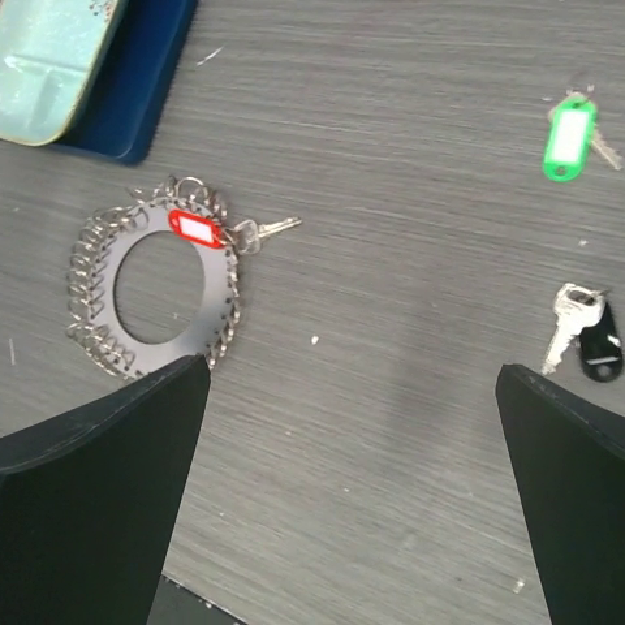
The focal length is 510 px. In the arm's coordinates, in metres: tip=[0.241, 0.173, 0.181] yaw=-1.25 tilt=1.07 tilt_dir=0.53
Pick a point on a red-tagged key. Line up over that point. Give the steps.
Red-tagged key: at (195, 228)
Where the gripper would land: (450, 384)
Error right in the picture ≈ -0.173 m
Error up in the picture ≈ 0.109 m
Picture right, in the arm's axes = (cos(yaw), sin(yaw)) = (cos(-1.25), sin(-1.25)) = (0.315, -0.949)
Picture up, in the arm's axes = (-sin(yaw), cos(yaw)) = (0.949, 0.315)
Move = error right × picture right + error up × picture up = -0.173 × (0.315, -0.949) + 0.109 × (0.949, 0.315) = (0.049, 0.199) m
Target = tip + move = (0.241, 0.173) + (0.049, 0.199) = (0.290, 0.372) m
Length of the move = √(0.049² + 0.199²) = 0.205 m
Lined up to begin with (within 0.02 m)? 0.205 ≥ 0.02, so no
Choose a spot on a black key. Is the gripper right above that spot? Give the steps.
Black key: at (600, 348)
Where the gripper would land: (450, 384)
Error right in the picture ≈ 0.082 m
Error up in the picture ≈ 0.019 m
Picture right, in the arm's axes = (cos(yaw), sin(yaw)) = (cos(-1.25), sin(-1.25)) = (0.315, -0.949)
Picture up, in the arm's axes = (-sin(yaw), cos(yaw)) = (0.949, 0.315)
Move = error right × picture right + error up × picture up = 0.082 × (0.315, -0.949) + 0.019 × (0.949, 0.315) = (0.044, -0.072) m
Target = tip + move = (0.241, 0.173) + (0.044, -0.072) = (0.285, 0.101) m
Length of the move = √(0.044² + (-0.072)²) = 0.084 m
Lined up (within 0.02 m)? 0.084 ≥ 0.02, so no
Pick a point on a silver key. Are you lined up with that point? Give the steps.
Silver key: at (578, 306)
Where the gripper would land: (450, 384)
Error right in the picture ≈ 0.072 m
Error up in the picture ≈ 0.042 m
Picture right, in the arm's axes = (cos(yaw), sin(yaw)) = (cos(-1.25), sin(-1.25)) = (0.315, -0.949)
Picture up, in the arm's axes = (-sin(yaw), cos(yaw)) = (0.949, 0.315)
Move = error right × picture right + error up × picture up = 0.072 × (0.315, -0.949) + 0.042 × (0.949, 0.315) = (0.063, -0.055) m
Target = tip + move = (0.241, 0.173) + (0.063, -0.055) = (0.304, 0.118) m
Length of the move = √(0.063² + (-0.055)²) = 0.084 m
Lined up (within 0.02 m)? 0.084 ≥ 0.02, so no
